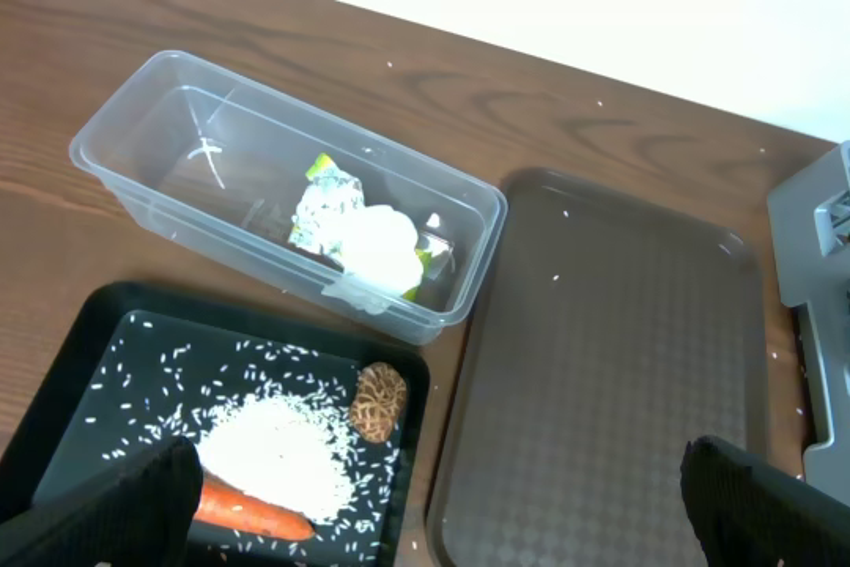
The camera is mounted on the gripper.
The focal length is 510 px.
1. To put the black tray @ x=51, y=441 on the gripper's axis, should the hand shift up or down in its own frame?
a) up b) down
b
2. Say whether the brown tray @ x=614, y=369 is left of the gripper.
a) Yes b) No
b
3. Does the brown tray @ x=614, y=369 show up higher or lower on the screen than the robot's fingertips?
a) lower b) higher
b
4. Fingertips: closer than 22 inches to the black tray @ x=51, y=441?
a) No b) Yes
b
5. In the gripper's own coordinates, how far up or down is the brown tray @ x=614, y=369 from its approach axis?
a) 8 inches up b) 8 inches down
b
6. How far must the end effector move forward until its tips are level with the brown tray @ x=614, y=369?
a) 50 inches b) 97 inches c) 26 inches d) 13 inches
d
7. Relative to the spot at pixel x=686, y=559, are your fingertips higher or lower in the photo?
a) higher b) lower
a
